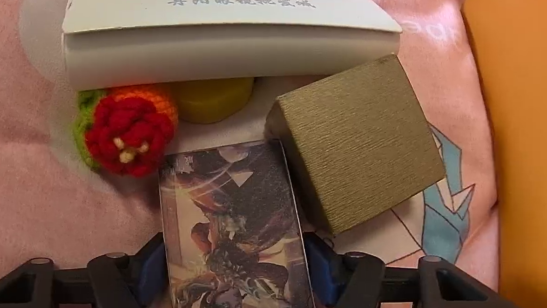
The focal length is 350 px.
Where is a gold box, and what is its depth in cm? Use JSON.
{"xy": [354, 145], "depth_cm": 13.4}
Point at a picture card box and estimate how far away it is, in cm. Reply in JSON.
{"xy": [236, 233], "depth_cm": 13.5}
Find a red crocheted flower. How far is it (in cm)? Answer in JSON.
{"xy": [126, 133], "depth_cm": 13.1}
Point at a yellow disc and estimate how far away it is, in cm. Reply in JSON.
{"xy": [215, 98], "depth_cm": 16.3}
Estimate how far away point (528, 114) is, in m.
0.14
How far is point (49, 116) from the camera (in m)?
0.14
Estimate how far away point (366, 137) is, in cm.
13.4
